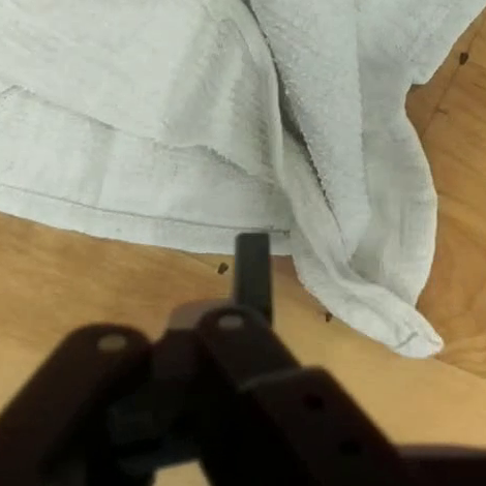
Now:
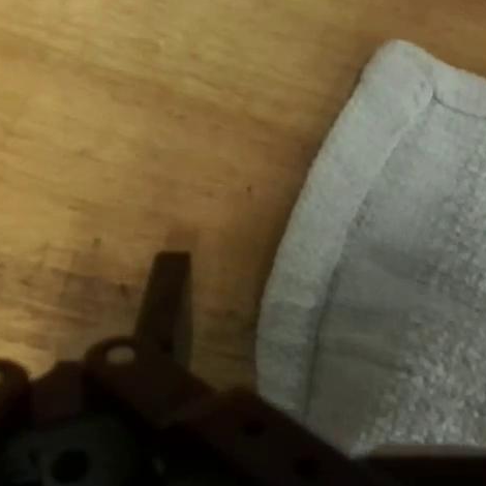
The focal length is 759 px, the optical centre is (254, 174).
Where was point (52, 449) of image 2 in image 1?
on the gripper
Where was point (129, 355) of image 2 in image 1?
on the gripper
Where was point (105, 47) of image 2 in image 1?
out of view
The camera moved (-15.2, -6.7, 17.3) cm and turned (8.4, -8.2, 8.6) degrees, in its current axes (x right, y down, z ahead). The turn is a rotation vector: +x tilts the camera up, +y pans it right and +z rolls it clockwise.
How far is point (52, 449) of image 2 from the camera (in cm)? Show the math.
Match in image 1: it moves with the camera, so can't triangulate
Depth by eye ≈ 11.0 cm
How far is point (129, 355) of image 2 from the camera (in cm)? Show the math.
Match in image 1: it moves with the camera, so can't triangulate
Depth by eye ≈ 11.4 cm
